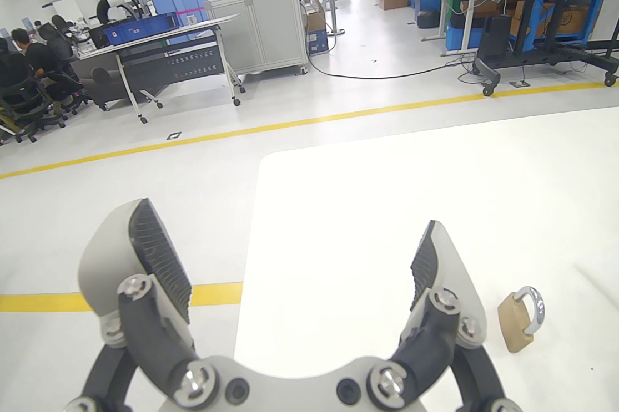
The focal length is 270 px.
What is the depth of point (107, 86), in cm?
304.8
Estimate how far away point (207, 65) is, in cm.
263.9
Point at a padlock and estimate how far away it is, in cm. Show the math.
Position in the image: (521, 321)
Opposite edges: (514, 292), (531, 342)
Size in pixels = sqrt((531 - 514)^2 + (342 - 292)^2) = 53 px
True size ≈ 4.5 cm
Depth = focal length * true size / size in pixels = 270 * 4.5 / 53 = 22.9 cm
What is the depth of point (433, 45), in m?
2.99
